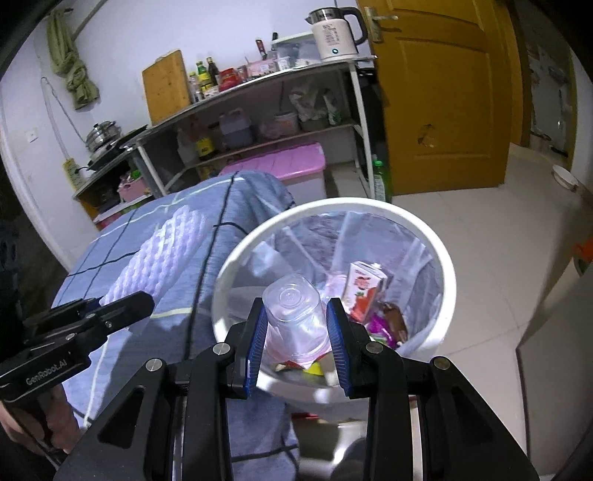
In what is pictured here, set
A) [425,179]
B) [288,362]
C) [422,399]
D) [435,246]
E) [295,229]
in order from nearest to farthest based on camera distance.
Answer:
[422,399] → [288,362] → [435,246] → [295,229] → [425,179]

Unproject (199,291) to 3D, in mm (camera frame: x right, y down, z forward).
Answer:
(-106, 47, 237)

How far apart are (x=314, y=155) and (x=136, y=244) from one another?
2.606ft

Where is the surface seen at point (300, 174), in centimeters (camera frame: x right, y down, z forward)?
(1.9, -29.1, 86.5)

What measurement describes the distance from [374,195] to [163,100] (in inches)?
51.98

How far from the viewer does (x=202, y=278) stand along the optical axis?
0.251m

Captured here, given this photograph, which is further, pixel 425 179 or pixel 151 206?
pixel 425 179

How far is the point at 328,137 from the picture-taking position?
1217mm

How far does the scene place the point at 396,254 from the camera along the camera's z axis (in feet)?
0.864

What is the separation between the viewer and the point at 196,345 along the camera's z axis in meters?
0.191

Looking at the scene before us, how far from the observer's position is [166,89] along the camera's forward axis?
94.3cm

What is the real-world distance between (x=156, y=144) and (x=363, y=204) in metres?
1.178

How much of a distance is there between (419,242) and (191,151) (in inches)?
51.06

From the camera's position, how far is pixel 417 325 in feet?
0.786

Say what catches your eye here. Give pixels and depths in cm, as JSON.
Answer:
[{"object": "bottles", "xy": [204, 76], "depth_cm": 91.6}, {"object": "bin", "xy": [443, 259], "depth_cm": 18.3}]

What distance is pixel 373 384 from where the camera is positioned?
63 mm

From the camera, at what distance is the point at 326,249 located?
1.088 ft

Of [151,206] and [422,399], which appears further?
[151,206]
